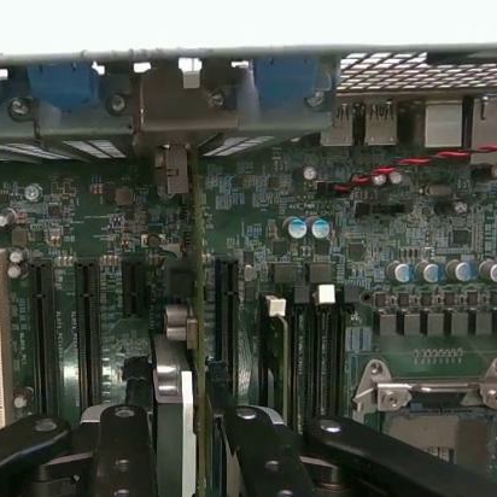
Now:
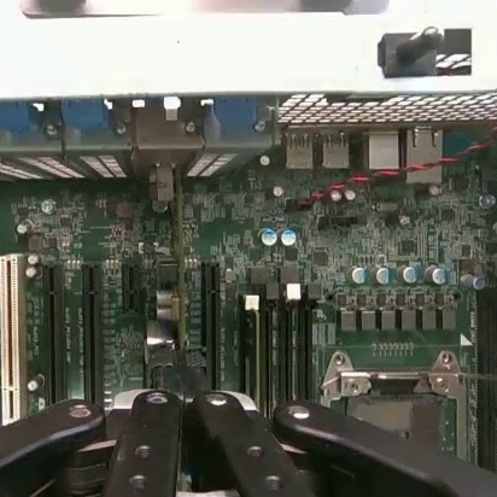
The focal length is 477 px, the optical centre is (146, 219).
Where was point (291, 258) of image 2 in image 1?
[322, 252]
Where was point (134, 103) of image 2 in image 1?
[136, 66]
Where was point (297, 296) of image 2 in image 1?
[331, 299]
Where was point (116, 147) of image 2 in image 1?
[111, 131]
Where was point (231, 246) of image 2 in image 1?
[251, 238]
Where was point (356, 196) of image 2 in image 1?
[402, 178]
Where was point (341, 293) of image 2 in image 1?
[380, 292]
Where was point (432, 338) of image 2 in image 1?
[485, 343]
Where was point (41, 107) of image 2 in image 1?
[4, 75]
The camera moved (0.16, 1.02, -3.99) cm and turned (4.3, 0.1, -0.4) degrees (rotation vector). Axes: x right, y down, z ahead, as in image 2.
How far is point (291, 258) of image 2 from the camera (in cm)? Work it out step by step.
Same point in image 1: (322, 252)
Lens distortion: small
With the camera's turn undone = (322, 252) rotated by (-4.3, -0.1, 0.4) degrees = (322, 289)
Shift in x = 322 − 291 = 31 px
Pixels from centre = 322 − 146 = 176 px
Depth = (focal length × move right − pixels from centre × move ahead) / shift = (477 × 0.16 − 176 × (-3.99)) / 31 = (76.32 − (-702.24)) / 31 = 778.56 / 31 = 25.1 cm
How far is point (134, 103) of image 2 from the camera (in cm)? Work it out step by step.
Same point in image 1: (136, 66)
Lens distortion: small
With the camera's turn undone = (136, 66) rotated by (-4.3, -0.1, 0.4) degrees = (136, 105)
Shift in x = 136 − 134 = 2 px, too small to triangulate
Depth ≈ 14.1 cm
